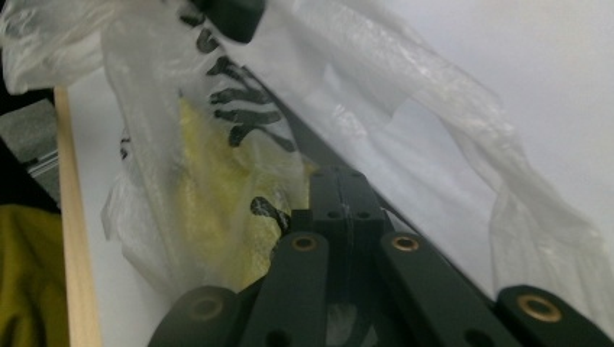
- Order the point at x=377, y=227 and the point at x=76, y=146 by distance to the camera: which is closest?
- Looks like the point at x=377, y=227.
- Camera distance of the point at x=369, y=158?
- Estimated at 20.2 cm.
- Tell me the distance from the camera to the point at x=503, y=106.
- Somewhere near 21.0 cm.
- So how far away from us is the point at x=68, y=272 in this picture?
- Maybe 19.9 cm.
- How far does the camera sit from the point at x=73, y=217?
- Estimated at 22.5 cm.
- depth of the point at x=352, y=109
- Maybe 23.0 cm.
